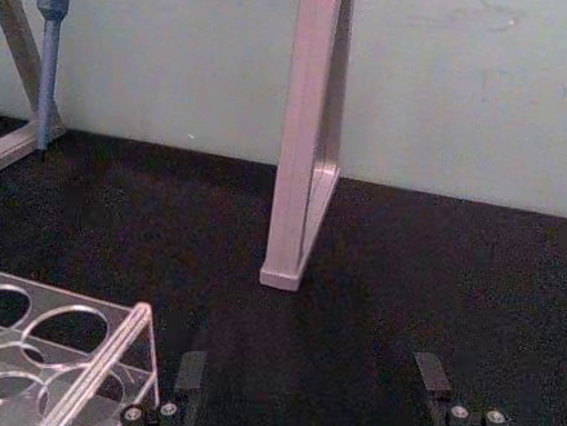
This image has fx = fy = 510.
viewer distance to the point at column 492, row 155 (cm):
43.8
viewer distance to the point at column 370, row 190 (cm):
45.5
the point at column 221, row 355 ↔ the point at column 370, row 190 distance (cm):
22.9
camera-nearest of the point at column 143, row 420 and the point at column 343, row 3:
point at column 143, row 420
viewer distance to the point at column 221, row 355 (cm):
28.3
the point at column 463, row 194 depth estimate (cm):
46.0
